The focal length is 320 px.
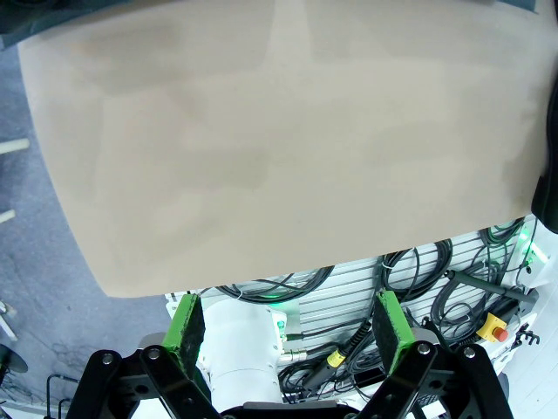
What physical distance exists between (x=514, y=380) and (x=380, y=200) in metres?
2.451

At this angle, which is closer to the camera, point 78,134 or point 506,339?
point 78,134

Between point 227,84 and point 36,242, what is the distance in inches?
59.58

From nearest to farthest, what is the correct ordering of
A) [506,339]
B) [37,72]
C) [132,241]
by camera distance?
[37,72] → [132,241] → [506,339]

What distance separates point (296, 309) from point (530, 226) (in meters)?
0.634

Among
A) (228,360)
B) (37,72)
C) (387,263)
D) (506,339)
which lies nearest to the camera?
(37,72)

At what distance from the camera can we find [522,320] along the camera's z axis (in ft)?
2.622

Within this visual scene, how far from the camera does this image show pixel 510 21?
24.6cm

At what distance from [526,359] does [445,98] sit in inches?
93.50

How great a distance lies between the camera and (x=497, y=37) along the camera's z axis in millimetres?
256

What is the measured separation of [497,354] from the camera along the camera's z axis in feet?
2.544

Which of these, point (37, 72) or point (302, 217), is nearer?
point (37, 72)

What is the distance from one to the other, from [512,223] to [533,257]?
133 millimetres

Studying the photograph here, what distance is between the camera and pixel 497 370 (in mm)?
948

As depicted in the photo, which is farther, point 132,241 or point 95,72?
point 132,241

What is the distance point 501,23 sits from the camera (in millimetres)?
247

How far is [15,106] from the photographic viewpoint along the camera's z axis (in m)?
0.903

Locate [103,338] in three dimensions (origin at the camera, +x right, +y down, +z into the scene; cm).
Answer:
(-105.9, 76.9, 159.2)

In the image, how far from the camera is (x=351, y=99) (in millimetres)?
274

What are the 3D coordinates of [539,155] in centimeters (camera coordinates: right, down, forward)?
(38.9, -8.2, 34.9)

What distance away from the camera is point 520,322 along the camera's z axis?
0.794m

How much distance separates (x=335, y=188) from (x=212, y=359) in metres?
0.350

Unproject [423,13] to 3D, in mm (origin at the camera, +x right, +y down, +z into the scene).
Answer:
(139, -190, 238)
